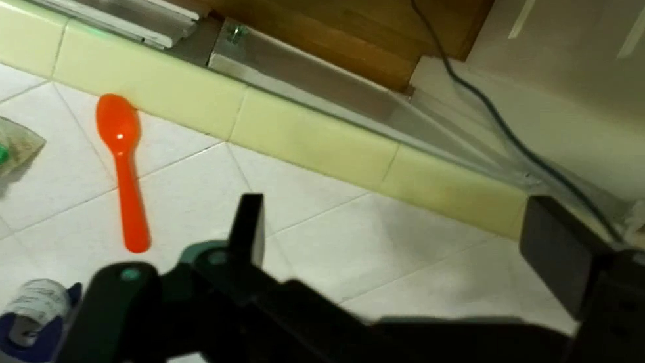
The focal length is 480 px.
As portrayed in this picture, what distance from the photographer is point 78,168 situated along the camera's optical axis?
1.401 feet

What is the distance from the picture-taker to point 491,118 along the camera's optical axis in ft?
3.453

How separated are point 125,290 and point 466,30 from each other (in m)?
1.455

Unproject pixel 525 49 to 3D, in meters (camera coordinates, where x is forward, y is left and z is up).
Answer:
(1.167, -0.486, 0.317)

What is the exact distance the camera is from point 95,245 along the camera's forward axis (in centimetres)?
45.7

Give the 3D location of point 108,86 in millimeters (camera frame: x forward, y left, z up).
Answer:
(402, 183, 81)

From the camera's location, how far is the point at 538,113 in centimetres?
101.7

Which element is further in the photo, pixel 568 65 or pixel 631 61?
pixel 568 65

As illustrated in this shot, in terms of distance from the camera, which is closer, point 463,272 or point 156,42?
point 156,42

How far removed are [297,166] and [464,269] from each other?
0.744 feet

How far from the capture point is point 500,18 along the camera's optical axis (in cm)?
133.1

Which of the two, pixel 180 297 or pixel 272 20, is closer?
pixel 180 297

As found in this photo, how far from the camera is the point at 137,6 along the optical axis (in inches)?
26.31

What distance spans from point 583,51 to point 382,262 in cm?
73.4

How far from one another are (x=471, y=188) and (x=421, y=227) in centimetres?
6.5

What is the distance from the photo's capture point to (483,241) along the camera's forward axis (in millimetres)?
533

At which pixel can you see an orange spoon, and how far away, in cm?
(125, 173), 42.8 cm

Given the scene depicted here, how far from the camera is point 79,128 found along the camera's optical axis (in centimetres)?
41.4
